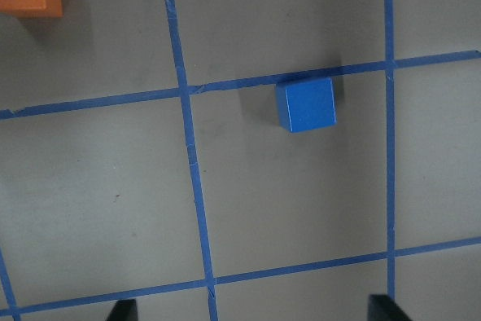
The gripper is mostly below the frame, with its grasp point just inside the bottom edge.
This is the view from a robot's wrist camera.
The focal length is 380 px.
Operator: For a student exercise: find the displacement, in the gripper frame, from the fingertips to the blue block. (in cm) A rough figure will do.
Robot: Move the gripper 7 cm right, 11 cm up and 23 cm forward.
